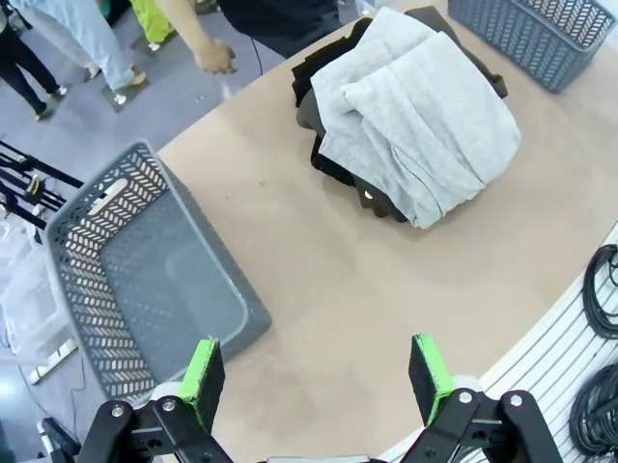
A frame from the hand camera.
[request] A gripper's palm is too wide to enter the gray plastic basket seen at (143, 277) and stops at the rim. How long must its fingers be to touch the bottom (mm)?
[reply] ~124 millimeters
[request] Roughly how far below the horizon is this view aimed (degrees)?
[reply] ~70°
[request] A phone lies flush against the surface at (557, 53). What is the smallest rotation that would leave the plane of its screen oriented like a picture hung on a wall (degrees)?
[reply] ~6°
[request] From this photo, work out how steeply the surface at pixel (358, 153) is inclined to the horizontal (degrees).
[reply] ~56°
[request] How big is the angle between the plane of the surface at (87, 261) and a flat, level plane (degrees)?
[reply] ~89°
